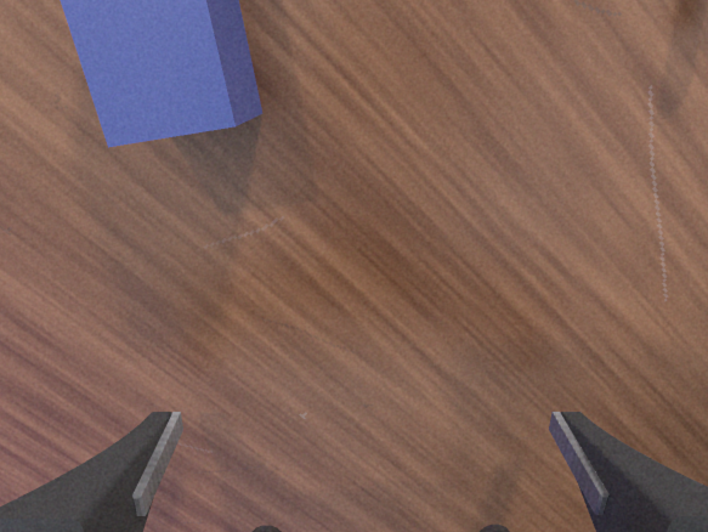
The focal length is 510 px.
Please tell me the depth of the block at (162,56) as seen from the camera.
I'd say 8.3 centimeters.
The block at (162,56) from the surface at (451,412), distance?
I get 11.2 centimeters.
Can you tell how far the surface at (653,286) is from the camera?
Roughly 12.9 centimeters from the viewpoint.
How far apart are the surface at (627,16) and the surface at (441,187) in real space, point to point?
~5.1 centimeters
Which is the more faraway one, the surface at (627,16) or the surface at (451,412)?
the surface at (451,412)
